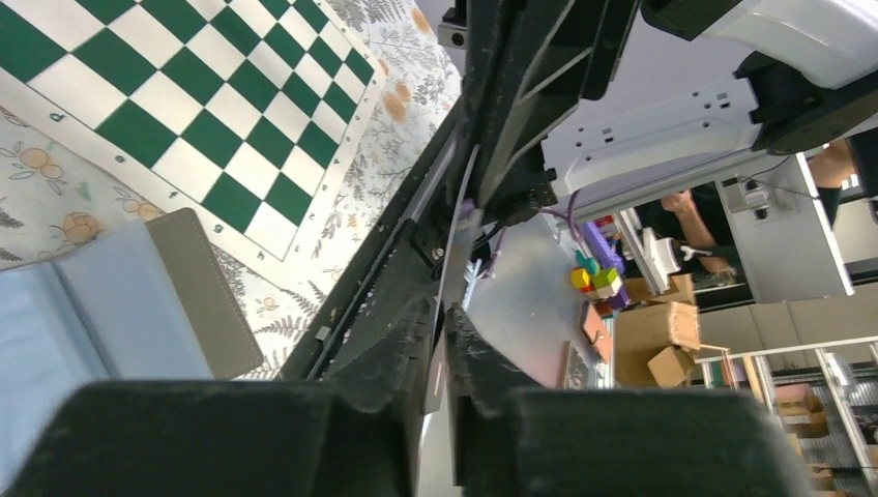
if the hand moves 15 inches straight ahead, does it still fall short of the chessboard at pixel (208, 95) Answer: No
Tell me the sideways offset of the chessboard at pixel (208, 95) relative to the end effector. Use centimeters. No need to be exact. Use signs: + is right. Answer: -18
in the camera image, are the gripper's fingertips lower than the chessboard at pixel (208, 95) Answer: Yes
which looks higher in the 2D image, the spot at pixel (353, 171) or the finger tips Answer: The spot at pixel (353, 171)
